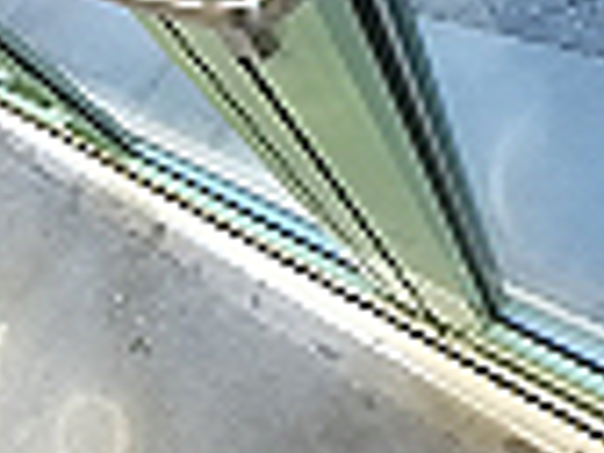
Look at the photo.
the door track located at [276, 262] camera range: 139 centimetres.
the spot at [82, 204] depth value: 166 centimetres.
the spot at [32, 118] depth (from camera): 182 centimetres.
